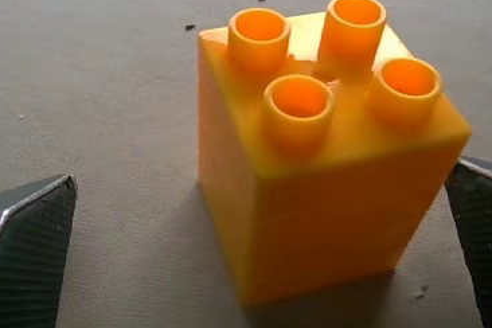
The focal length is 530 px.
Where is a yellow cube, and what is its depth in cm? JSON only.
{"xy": [331, 133], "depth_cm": 7.4}
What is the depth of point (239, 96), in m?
0.078
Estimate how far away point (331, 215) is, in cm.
7.9
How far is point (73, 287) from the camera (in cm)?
9.4
